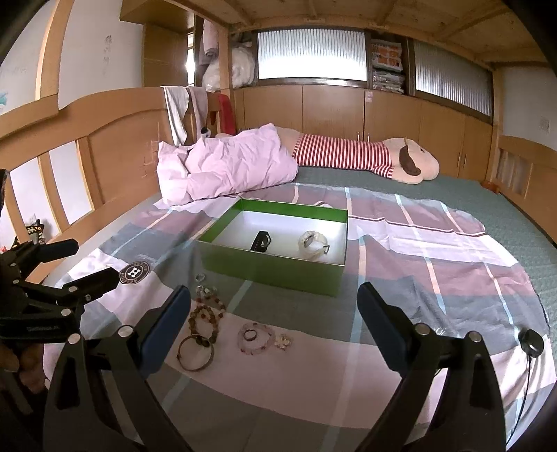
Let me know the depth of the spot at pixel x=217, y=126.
Roughly 115.7 centimeters
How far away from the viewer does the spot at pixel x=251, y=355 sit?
Roughly 26.0 centimeters
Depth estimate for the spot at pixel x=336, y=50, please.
Roughly 96.3 centimeters
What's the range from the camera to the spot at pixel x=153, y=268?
Roughly 38.7 centimeters
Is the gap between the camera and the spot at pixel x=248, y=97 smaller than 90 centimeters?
No
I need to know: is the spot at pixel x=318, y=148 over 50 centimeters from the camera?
Yes
